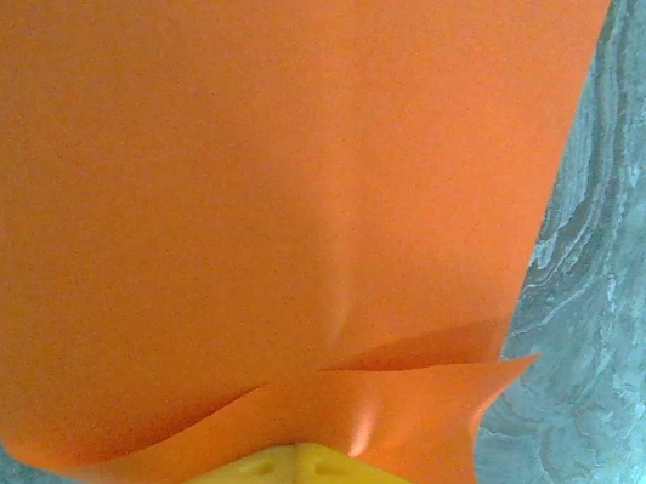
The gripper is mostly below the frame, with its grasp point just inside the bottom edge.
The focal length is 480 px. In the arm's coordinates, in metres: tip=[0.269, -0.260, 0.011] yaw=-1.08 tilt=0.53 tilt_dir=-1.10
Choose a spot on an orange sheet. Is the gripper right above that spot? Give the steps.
Orange sheet: pixel (202, 205)
Where the gripper would land: (289, 470)
Gap right in the picture ≈ -0.014 m
Gap up in the picture ≈ 0.055 m
Picture right, in the arm's axes = (cos(yaw), sin(yaw)) = (cos(-1.08), sin(-1.08)) = (0.471, -0.882)
Picture up, in the arm's axes = (-sin(yaw), cos(yaw)) = (0.882, 0.471)
Move = gap right × picture right + gap up × picture up = -0.014 × (0.471, -0.882) + 0.055 × (0.882, 0.471) = (0.042, 0.038) m
New position = tip + move = (0.269, -0.260) + (0.042, 0.038) = (0.311, -0.222) m
Distance to move = √(0.042² + 0.038²) = 0.057 m
Lined up (within 0.02 m)? 0.057 ≥ 0.02, so no
